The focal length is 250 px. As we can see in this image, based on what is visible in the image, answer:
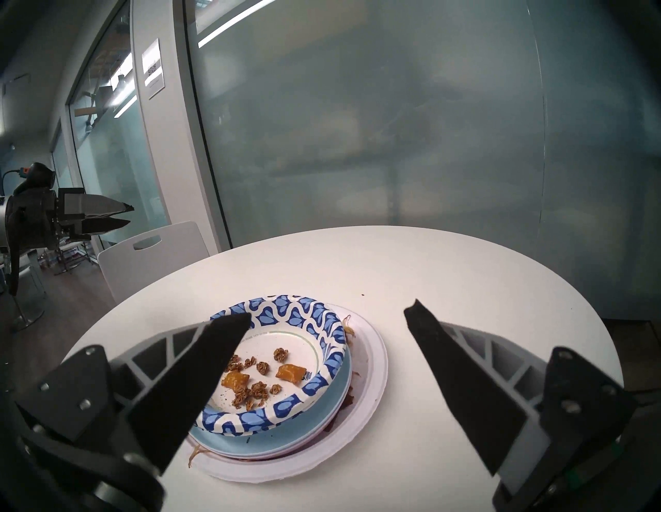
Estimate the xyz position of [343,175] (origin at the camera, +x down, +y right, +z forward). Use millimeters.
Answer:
(-273, 60, 903)

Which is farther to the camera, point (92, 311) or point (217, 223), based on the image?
point (92, 311)

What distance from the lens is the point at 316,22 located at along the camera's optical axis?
0.735 metres

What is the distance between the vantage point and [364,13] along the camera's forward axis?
2.140 feet

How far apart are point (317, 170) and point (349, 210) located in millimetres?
199

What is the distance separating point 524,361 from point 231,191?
53.27 inches

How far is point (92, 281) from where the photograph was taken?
9.837 feet

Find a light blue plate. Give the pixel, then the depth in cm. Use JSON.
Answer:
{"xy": [321, 410], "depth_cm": 19.3}

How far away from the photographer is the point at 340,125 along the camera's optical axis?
838mm

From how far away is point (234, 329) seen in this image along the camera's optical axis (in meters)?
0.097

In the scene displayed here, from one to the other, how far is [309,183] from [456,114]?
1.850ft

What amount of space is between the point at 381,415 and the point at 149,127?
180.4cm

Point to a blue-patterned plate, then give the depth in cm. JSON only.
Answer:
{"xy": [303, 314], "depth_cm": 31.2}

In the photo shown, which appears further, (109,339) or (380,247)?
(380,247)

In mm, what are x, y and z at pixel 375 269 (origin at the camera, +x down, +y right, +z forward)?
(38, 99, 517)

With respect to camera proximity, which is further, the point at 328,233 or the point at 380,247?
the point at 328,233

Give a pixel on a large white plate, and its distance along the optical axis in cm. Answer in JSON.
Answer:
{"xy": [371, 386], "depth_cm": 23.1}

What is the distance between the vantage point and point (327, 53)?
0.763m

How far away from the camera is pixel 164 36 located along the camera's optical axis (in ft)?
3.332

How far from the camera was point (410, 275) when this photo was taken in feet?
1.543
